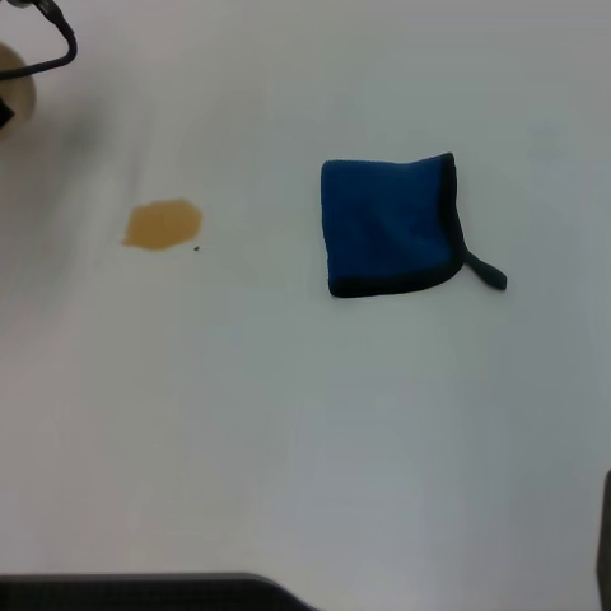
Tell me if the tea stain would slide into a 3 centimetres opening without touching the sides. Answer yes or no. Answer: no
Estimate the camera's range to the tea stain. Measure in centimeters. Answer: 61.0
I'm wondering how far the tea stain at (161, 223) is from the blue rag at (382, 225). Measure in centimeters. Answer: 17.6
